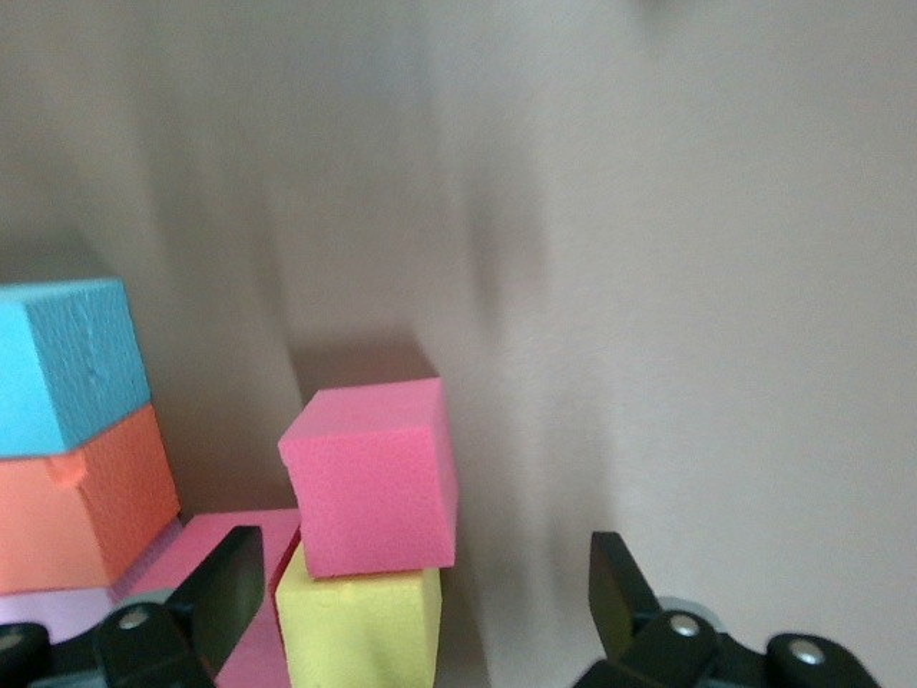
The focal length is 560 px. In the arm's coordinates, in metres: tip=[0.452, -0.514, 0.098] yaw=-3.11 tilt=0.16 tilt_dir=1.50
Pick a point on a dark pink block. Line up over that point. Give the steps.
Dark pink block: pixel (367, 450)
Going straight down, the gripper lands at: (436, 489)
Offset right in the image ≈ -0.026 m
Offset up in the image ≈ 0.015 m
Image right, in the arm's axes = (cos(yaw), sin(yaw)) = (cos(-3.11), sin(-3.11)) = (-1.000, -0.032)
Image up, in the arm's axes = (-sin(yaw), cos(yaw)) = (0.032, -1.000)
Move = offset right × image right + offset up × image up = -0.026 × (-1.000, -0.032) + 0.015 × (0.032, -1.000) = (0.026, -0.014) m
Target = tip + move = (0.452, -0.514) + (0.026, -0.014) = (0.478, -0.528) m
Distance to move = √(0.026² + (-0.014)²) = 0.030 m
Already lined up (within 0.02 m)? 0.030 ≥ 0.02, so no
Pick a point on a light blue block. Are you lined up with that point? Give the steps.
Light blue block: pixel (72, 366)
Going straight down, the gripper lands at: (436, 489)
Offset right in the image ≈ -0.144 m
Offset up in the image ≈ 0.044 m
Image right, in the arm's axes = (cos(yaw), sin(yaw)) = (cos(-3.11), sin(-3.11)) = (-1.000, -0.032)
Image up, in the arm's axes = (-sin(yaw), cos(yaw)) = (0.032, -1.000)
Move = offset right × image right + offset up × image up = -0.144 × (-1.000, -0.032) + 0.044 × (0.032, -1.000) = (0.145, -0.039) m
Target = tip + move = (0.452, -0.514) + (0.145, -0.039) = (0.597, -0.553) m
Distance to move = √(0.145² + (-0.039)²) = 0.150 m
Lined up (within 0.02 m)? 0.150 ≥ 0.02, so no
